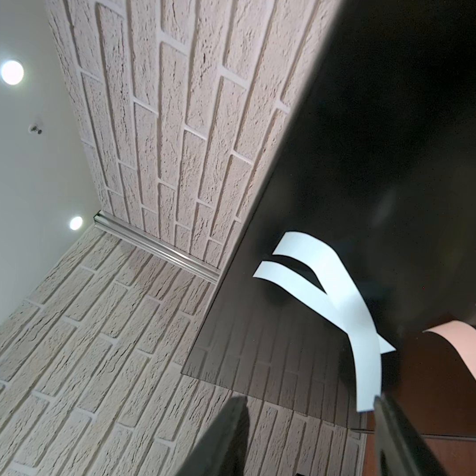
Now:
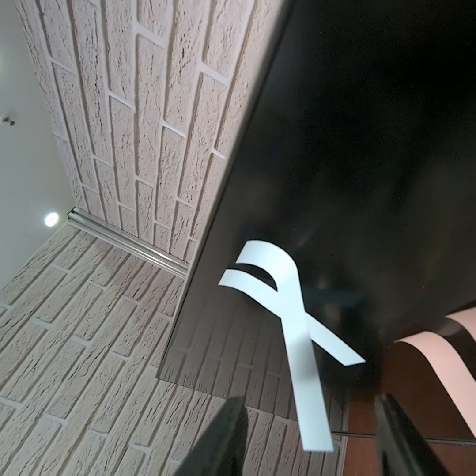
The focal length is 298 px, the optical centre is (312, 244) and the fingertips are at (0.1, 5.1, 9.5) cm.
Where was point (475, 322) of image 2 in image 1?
out of view
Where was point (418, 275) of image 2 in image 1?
[439, 269]
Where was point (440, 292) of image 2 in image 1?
[466, 281]
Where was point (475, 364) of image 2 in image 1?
out of view
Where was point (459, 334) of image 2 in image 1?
out of view
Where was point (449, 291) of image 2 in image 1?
out of view
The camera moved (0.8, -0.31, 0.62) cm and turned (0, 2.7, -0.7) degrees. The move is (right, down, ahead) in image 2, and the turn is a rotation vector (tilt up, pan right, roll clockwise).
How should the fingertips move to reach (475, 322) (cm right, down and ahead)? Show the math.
Match in image 1: out of view, so can't triangulate
Depth ≈ 11.5 cm
Right of the camera ≈ 6.3 cm
Down from the camera ≈ 2.8 cm
From the fingertips = (right, down, depth) - fingertips = (6.3, 2.8, 11.5) - (0.1, 5.1, 9.5) = (6.2, -2.3, 2.0) cm
If I closed now, would that point be between the fingertips? no
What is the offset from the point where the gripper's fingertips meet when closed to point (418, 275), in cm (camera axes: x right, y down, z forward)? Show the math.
Match in image 1: (439, 269)
Lens distortion: small
Without the rotation = (439, 269) rotated by (0, -2.7, 0.7) degrees = (422, 270)
Parallax in y = 270 - 275 = -5 px, too small to triangulate
Depth ≈ 10.4 cm
Right of the camera = (x - centre x) · depth / focal length = (418 - 312) · 10.4 / 298 = 3.7 cm
Down from the camera = (y - centre y) · depth / focal length = (275 - 244) · 10.4 / 298 = 1.1 cm
From the fingertips = (right, down, depth) - fingertips = (3.7, 1.1, 10.4) - (0.1, 5.1, 9.5) = (3.6, -4.0, 0.9) cm
If I closed now, would that point be between the fingertips? no
